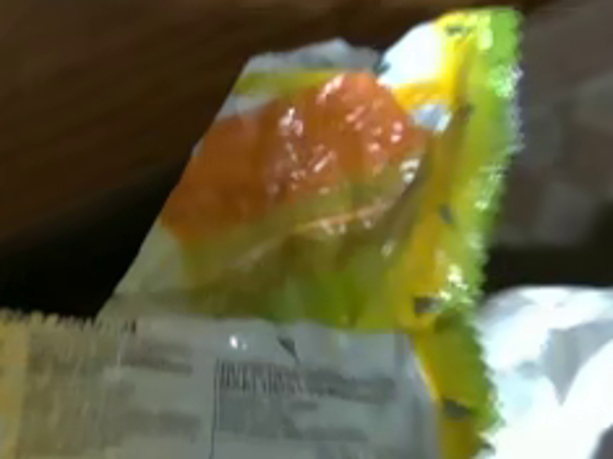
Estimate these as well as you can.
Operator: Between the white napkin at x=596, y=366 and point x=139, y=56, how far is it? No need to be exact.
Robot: approximately 0.10 m
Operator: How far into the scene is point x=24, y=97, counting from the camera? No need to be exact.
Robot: approximately 0.17 m
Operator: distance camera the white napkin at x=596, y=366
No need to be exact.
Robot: approximately 0.15 m
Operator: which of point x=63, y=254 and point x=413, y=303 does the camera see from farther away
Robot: point x=63, y=254
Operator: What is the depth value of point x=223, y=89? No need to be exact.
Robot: approximately 0.17 m
